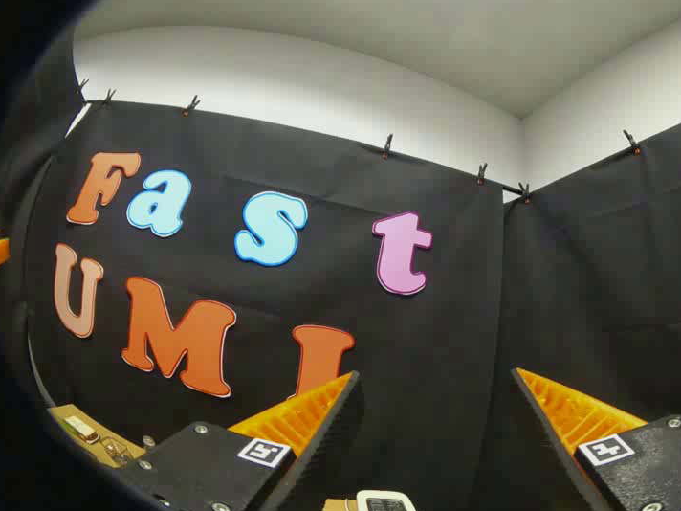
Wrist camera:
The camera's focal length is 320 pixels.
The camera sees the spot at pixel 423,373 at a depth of 81 cm.
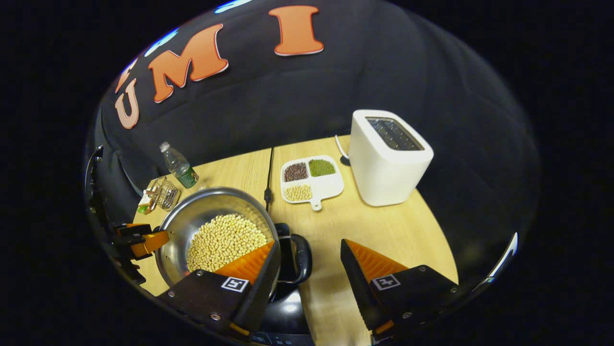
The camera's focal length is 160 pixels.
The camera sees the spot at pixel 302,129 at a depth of 65 cm.
